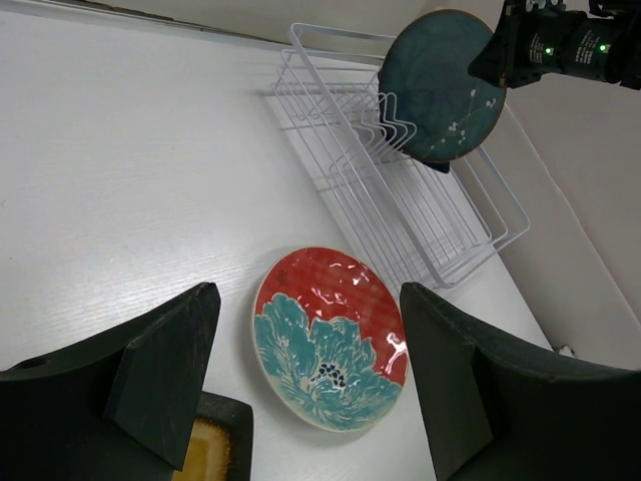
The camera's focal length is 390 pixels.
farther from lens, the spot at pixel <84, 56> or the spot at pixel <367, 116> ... the spot at pixel <367, 116>
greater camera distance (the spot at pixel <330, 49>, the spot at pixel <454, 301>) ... the spot at pixel <330, 49>
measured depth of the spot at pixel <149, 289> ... 0.38 m
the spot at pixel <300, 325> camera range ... 0.45 m
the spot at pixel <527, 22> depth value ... 0.44 m
